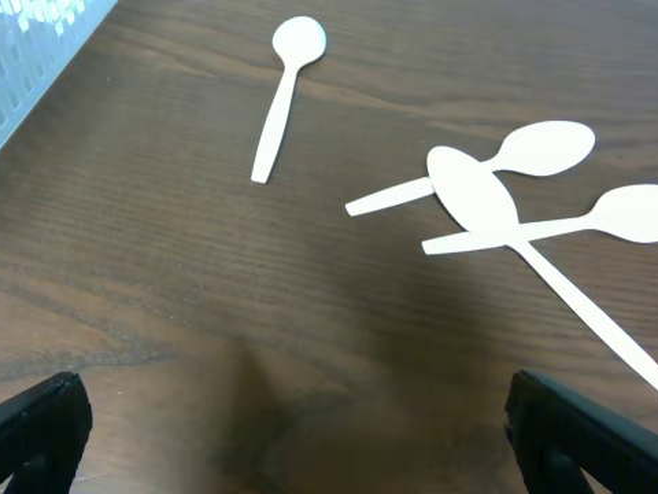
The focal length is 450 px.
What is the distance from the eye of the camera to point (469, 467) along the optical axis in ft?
0.619

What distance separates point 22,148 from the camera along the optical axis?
0.227 m

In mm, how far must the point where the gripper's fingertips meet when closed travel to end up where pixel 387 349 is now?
120

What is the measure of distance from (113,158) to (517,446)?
0.229m

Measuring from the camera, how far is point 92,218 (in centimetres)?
21.4

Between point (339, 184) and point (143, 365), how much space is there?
0.459ft

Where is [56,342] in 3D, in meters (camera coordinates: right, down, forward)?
(-0.117, 0.041, 0.180)

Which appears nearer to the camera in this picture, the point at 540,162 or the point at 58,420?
the point at 58,420

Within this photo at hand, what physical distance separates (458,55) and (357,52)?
7.9 cm

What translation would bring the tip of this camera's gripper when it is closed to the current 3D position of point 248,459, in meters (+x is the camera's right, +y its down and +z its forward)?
(-0.023, 0.049, 0.078)

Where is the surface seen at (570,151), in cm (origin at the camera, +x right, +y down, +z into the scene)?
(15.5, -6.1, 29.9)

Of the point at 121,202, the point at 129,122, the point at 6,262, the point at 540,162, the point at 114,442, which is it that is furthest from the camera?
the point at 540,162

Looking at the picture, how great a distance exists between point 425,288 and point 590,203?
130mm

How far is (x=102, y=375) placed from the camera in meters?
0.177

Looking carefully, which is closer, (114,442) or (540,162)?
(114,442)

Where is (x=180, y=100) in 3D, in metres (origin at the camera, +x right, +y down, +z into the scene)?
(-0.092, -0.090, 0.267)

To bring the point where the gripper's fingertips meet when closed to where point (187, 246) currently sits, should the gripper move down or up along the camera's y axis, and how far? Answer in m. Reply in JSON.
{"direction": "up", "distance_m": 0.035}

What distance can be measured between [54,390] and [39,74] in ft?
0.729

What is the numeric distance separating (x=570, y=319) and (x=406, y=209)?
10.0 centimetres

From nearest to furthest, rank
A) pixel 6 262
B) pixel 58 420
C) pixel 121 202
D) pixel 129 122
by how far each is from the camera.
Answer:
1. pixel 58 420
2. pixel 6 262
3. pixel 121 202
4. pixel 129 122

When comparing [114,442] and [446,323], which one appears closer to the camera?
[114,442]

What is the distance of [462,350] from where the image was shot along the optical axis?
21.5 cm

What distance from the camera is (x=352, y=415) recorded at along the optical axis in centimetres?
19.0

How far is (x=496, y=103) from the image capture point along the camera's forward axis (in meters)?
0.318

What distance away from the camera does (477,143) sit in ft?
0.959

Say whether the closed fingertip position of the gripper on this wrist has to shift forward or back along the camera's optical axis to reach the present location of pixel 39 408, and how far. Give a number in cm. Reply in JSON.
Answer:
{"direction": "back", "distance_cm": 1.7}

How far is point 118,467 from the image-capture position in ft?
0.533
